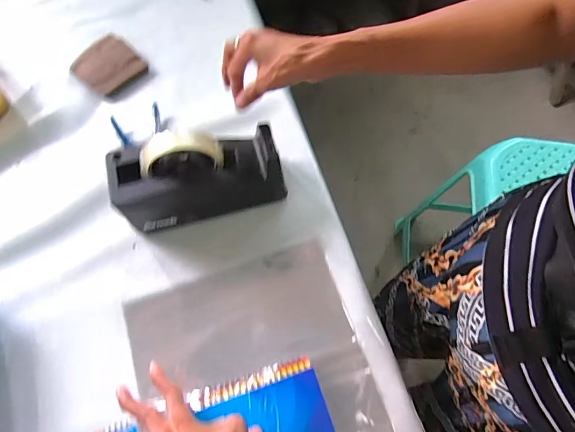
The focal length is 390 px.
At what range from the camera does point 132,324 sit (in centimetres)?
47.7

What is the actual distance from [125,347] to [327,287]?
0.253 metres

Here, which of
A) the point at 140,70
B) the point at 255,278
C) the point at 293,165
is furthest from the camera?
the point at 140,70

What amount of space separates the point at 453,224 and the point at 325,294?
1185 millimetres

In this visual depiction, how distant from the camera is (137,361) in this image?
1.498 feet

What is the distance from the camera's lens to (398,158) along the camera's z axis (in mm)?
1678

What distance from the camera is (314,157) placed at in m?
0.572

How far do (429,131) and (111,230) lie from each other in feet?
4.733

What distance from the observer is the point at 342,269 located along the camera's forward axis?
1.640 ft

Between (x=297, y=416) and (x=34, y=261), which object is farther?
(x=34, y=261)

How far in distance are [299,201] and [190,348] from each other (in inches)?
9.18

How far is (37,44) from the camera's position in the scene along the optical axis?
725mm

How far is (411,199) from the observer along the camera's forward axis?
1731 millimetres

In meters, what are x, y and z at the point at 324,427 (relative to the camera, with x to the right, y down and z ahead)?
(0.035, 0.203, 0.372)

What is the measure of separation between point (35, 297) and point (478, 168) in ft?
2.789

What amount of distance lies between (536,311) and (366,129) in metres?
1.378

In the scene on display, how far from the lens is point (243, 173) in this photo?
0.477 m

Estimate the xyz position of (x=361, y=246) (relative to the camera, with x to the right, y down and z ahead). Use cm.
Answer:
(32.9, 13.7, 172.3)

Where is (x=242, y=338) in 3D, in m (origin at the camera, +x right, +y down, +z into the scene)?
(-0.053, 0.144, 0.461)

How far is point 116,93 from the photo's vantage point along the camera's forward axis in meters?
0.614

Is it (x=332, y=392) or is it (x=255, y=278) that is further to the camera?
(x=255, y=278)

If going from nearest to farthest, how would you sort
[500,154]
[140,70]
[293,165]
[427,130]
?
[293,165] < [140,70] < [500,154] < [427,130]

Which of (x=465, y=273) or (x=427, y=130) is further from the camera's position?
(x=427, y=130)
